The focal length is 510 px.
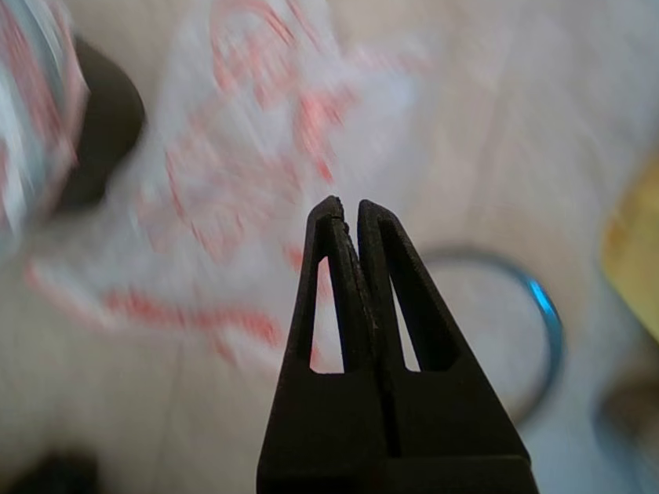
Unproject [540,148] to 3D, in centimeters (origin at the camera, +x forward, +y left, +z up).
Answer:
(59.8, -24.9, 11.7)

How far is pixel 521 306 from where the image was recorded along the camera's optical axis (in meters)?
0.624

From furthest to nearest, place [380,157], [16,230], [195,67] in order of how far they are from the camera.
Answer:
[380,157], [195,67], [16,230]

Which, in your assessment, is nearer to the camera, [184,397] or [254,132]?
[254,132]

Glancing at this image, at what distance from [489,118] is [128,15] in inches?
16.97

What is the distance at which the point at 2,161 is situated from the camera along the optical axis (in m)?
0.321

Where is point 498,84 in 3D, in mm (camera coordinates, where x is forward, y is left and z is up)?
(585, -196, 190)

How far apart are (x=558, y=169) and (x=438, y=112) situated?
16.1 centimetres

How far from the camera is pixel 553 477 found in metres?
0.664

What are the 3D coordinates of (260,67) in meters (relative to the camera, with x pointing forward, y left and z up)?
(0.491, 0.070, 0.178)

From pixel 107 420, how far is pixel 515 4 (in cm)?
70.5

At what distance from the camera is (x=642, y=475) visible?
0.549m

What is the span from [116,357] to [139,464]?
0.145 m

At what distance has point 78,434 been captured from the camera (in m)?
0.631

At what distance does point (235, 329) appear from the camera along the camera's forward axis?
0.563 meters

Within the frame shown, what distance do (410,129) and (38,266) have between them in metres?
0.420

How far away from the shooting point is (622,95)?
1.946 ft

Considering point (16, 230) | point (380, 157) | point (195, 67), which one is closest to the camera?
point (16, 230)

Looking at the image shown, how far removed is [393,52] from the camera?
570 mm

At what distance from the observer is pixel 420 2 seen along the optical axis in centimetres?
57.0

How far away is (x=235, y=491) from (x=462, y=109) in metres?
0.555

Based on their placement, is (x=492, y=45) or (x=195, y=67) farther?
(x=492, y=45)

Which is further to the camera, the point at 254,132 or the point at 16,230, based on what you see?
the point at 254,132
